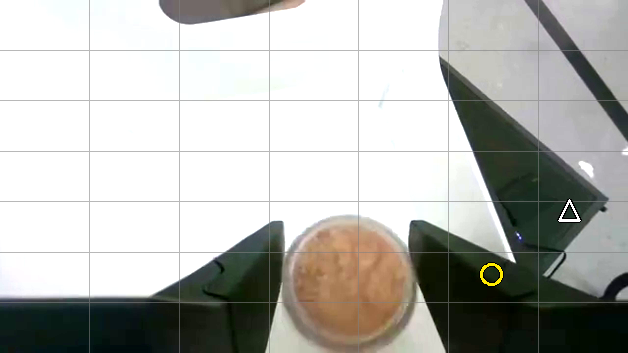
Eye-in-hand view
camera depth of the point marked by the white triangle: 522 mm
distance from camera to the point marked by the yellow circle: 67 mm
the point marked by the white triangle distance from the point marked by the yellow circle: 597 mm
